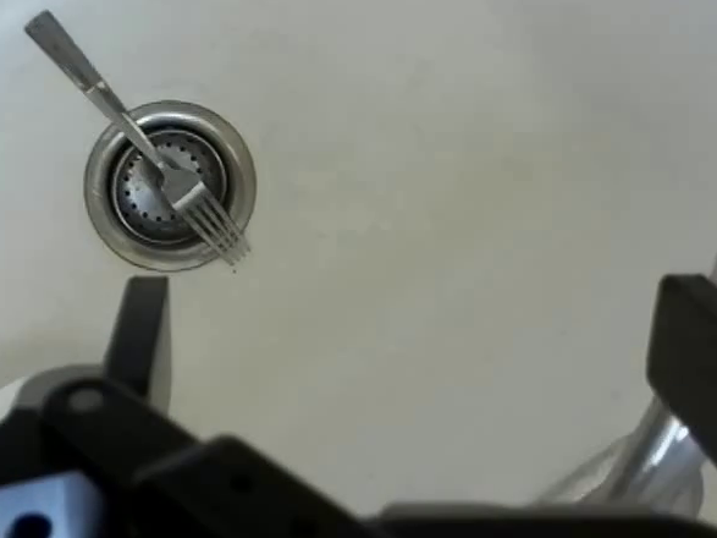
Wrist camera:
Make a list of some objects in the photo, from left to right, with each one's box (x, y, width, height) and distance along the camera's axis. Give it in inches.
1. silver metal fork: [24, 10, 225, 255]; 23.5 in
2. metal sink drain: [84, 101, 171, 170]; 23.3 in

